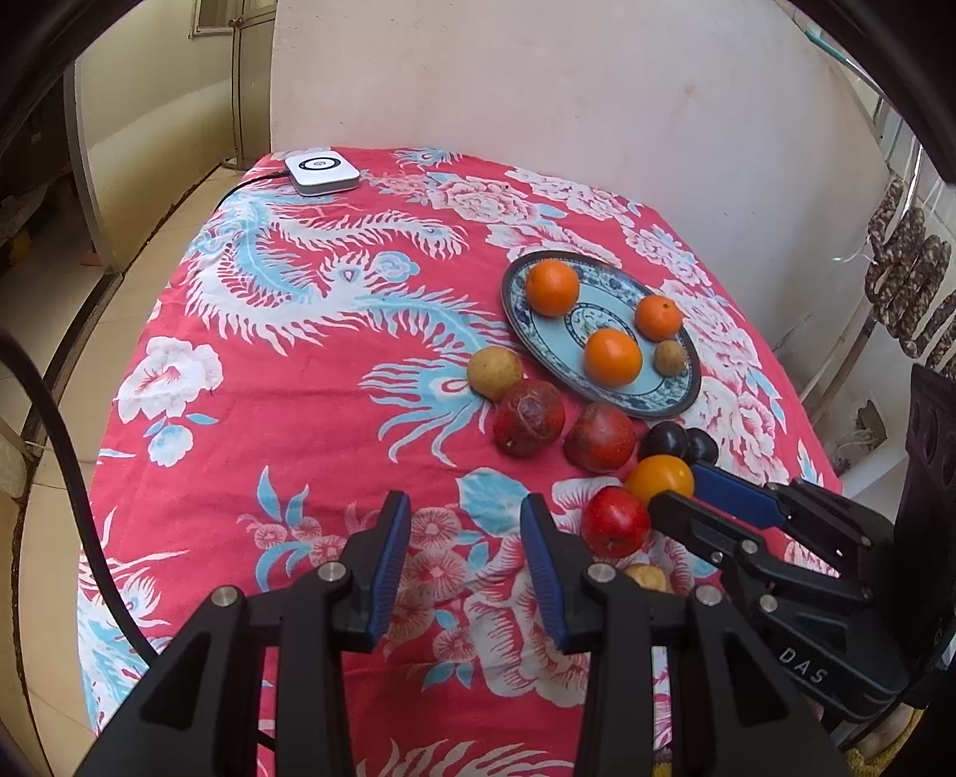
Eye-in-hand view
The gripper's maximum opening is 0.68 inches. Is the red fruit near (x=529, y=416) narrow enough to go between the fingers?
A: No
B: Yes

A

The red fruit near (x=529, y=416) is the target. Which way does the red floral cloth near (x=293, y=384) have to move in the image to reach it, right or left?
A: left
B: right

B

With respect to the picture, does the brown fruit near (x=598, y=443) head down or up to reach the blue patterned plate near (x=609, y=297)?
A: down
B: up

B

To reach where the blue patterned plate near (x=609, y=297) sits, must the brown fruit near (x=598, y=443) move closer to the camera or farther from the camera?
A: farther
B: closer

A

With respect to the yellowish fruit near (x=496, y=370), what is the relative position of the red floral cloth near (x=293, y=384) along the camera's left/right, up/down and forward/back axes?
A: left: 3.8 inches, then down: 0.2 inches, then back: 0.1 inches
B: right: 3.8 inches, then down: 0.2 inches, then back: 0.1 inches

A

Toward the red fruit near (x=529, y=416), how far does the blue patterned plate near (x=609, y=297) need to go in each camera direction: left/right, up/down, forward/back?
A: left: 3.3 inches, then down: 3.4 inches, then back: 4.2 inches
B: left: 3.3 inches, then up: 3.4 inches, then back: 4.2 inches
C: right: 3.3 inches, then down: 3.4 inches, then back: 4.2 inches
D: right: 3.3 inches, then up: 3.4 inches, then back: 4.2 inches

A

